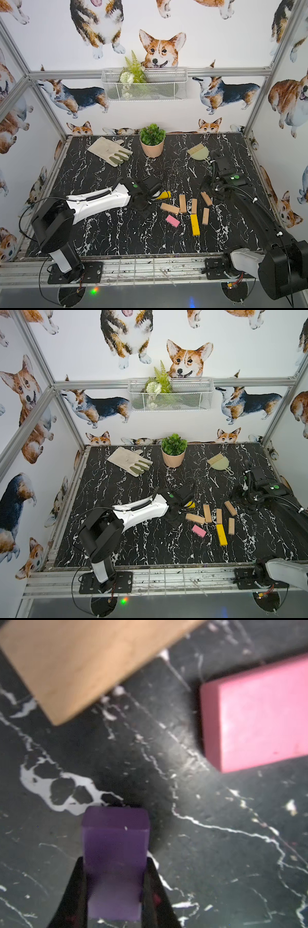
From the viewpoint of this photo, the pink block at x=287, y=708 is 2.5 in away.
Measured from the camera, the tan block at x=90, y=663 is 1.9 in away.
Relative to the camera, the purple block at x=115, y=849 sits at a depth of 2.9 in.
